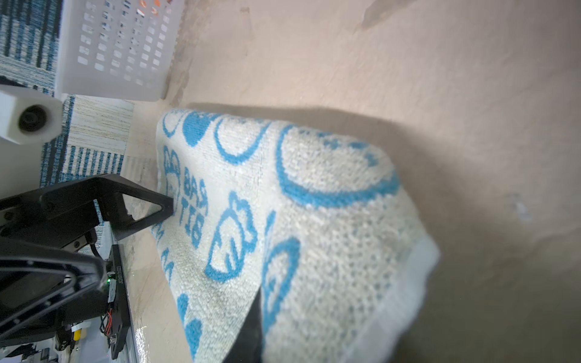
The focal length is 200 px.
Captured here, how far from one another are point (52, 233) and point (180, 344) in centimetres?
13.8

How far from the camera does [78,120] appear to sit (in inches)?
19.41

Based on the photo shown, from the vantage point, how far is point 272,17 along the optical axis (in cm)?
14.1

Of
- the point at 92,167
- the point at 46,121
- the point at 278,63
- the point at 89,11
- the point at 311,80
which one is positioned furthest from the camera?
the point at 92,167

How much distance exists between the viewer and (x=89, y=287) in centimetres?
11.9

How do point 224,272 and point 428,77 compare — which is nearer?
point 428,77

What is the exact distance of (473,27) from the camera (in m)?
0.066

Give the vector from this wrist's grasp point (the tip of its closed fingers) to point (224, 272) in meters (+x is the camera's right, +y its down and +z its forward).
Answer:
(-0.038, 0.005, 0.034)

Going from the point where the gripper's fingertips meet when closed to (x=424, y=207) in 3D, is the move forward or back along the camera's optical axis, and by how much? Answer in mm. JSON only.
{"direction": "back", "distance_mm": 25}

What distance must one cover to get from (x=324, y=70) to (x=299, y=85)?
0.016 metres

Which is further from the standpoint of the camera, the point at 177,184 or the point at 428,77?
the point at 177,184

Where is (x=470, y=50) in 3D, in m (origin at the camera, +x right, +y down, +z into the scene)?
(0.059, -0.039, 0.066)

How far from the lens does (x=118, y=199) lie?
0.686ft

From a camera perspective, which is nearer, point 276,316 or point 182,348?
point 276,316

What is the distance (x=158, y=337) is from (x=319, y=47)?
0.965ft

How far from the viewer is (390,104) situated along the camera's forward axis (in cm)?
8.0

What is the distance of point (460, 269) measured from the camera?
0.062 metres

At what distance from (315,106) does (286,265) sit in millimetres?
73

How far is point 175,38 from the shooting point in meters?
0.291

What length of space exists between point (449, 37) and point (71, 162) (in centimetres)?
74.5

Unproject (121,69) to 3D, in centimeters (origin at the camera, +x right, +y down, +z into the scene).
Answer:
(-20.5, -12.6, 25.3)

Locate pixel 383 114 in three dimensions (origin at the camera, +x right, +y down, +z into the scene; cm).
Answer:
(3.8, -2.4, 8.1)

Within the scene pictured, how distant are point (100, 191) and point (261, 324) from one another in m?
0.227

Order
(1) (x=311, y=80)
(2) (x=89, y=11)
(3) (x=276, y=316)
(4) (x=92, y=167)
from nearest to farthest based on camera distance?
(3) (x=276, y=316) < (1) (x=311, y=80) < (2) (x=89, y=11) < (4) (x=92, y=167)

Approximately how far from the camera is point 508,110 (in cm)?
5.8

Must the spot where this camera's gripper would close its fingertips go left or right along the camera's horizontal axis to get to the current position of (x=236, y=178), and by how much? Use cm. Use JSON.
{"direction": "left", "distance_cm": 2.7}

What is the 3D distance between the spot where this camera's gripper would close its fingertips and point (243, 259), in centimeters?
3.3
